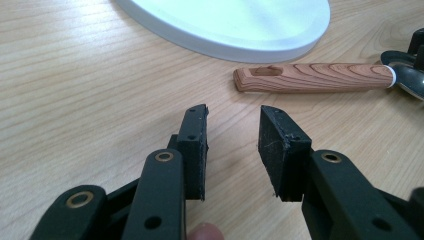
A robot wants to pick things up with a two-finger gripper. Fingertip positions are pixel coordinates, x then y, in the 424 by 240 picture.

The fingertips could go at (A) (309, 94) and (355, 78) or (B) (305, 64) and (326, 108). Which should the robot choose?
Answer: B

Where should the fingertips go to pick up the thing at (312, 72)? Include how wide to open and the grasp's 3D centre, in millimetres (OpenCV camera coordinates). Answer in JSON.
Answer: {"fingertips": [[318, 61], [326, 113]], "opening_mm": 49, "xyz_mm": [79, -25, 155]}

